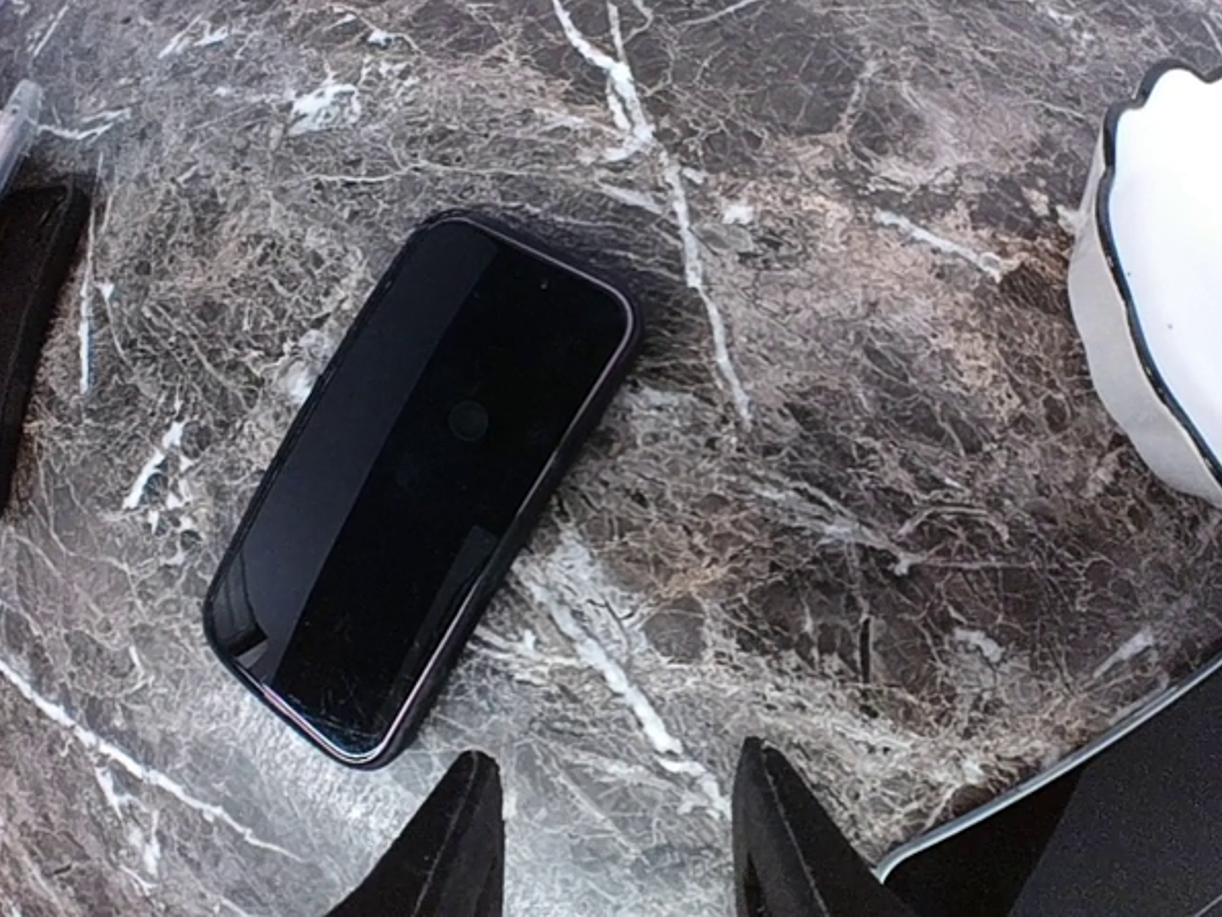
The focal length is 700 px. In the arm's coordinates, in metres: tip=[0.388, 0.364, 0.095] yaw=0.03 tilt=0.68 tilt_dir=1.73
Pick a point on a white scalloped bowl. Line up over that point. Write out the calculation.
White scalloped bowl: pixel (1200, 282)
Going straight down, the gripper lands at: (652, 699)
Gap right in the picture ≈ 0.161 m
Gap up in the picture ≈ 0.103 m
Picture right, in the arm's axes = (cos(yaw), sin(yaw)) = (cos(0.03), sin(0.03)) = (1.000, 0.030)
Picture up, in the arm's axes = (-sin(yaw), cos(yaw)) = (-0.030, 1.000)
Move = gap right · picture right + gap up · picture up = 0.161 · (1.000, 0.030) + 0.103 · (-0.030, 1.000) = (0.158, 0.108) m
Target = tip + move = (0.388, 0.364) + (0.158, 0.108) = (0.546, 0.472) m
Distance to move = √(0.158² + 0.108²) = 0.191 m
Lined up to begin with (within 0.02 m)? 0.191 ≥ 0.02, so no
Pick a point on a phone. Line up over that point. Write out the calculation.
Phone: pixel (421, 474)
Going straight down, the gripper lands at: (652, 699)
Gap right in the picture ≈ -0.059 m
Gap up in the picture ≈ 0.058 m
Picture right, in the arm's axes = (cos(yaw), sin(yaw)) = (cos(0.03), sin(0.03)) = (1.000, 0.030)
Picture up, in the arm's axes = (-sin(yaw), cos(yaw)) = (-0.030, 1.000)
Move = gap right · picture right + gap up · picture up = -0.059 · (1.000, 0.030) + 0.058 · (-0.030, 1.000) = (-0.061, 0.056) m
Target = tip + move = (0.388, 0.364) + (-0.061, 0.056) = (0.327, 0.420) m
Distance to move = √((-0.061)² + 0.056²) = 0.083 m
Lined up to begin with (within 0.02 m)? 0.083 ≥ 0.02, so no
